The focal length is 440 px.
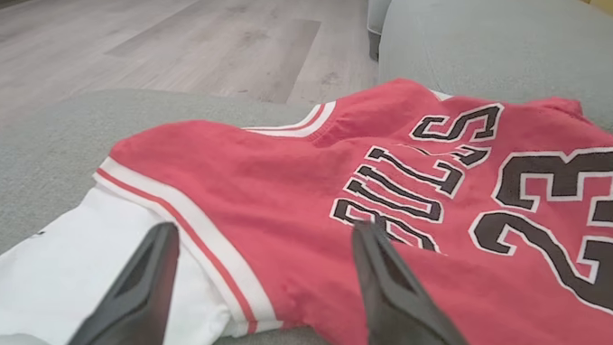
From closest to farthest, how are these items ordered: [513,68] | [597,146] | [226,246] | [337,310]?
[337,310], [226,246], [597,146], [513,68]

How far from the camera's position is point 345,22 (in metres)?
2.35

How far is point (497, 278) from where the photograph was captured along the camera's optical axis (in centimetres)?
20.2

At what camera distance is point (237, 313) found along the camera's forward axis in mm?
189

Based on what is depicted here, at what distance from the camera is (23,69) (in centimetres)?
140.1

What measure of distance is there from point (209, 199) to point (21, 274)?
0.10 metres

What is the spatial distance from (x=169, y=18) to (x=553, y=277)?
7.198ft

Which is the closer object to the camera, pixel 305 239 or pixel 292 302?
pixel 292 302

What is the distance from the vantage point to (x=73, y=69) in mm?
1434

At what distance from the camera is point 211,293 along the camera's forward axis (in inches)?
7.74

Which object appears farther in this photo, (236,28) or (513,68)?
(236,28)

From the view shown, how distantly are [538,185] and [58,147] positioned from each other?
0.33m

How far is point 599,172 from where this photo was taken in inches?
9.57

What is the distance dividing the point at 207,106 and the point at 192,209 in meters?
0.21

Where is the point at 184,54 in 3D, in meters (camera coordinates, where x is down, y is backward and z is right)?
(-0.448, -1.674, -0.463)

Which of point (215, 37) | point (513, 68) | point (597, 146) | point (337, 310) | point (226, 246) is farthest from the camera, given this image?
point (215, 37)

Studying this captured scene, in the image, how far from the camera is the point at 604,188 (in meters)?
0.24

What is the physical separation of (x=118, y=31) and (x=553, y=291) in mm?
1995

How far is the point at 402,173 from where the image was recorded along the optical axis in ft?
0.93

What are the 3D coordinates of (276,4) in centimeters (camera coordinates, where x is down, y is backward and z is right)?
(-94.9, -256.1, -17.2)

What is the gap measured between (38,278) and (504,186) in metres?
0.26

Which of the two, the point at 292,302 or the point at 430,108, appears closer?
the point at 292,302

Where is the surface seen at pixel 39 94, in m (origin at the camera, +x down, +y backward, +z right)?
(-0.234, -1.246, -0.788)
